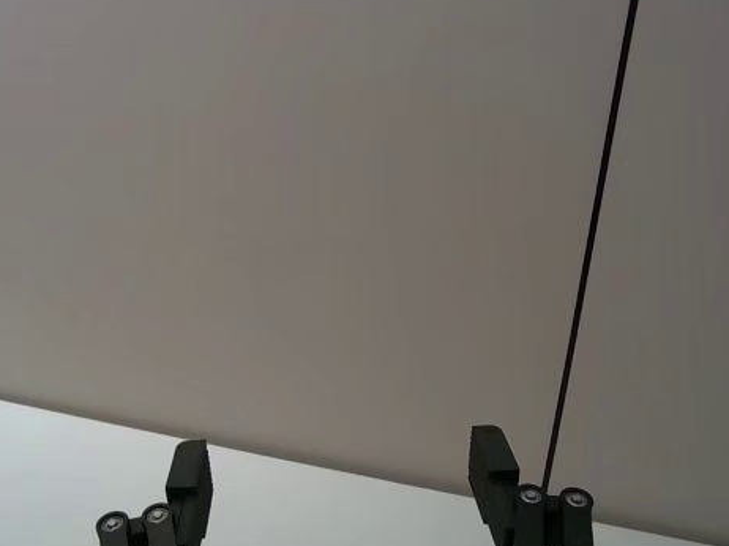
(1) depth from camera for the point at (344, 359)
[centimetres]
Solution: 48.0 centimetres
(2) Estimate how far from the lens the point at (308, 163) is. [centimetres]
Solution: 45.2 centimetres
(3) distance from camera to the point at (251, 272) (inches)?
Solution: 18.9 inches
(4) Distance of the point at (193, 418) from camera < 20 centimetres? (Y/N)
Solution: N
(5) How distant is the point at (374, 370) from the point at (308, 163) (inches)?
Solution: 6.4 inches
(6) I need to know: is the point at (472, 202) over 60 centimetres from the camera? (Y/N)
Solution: N
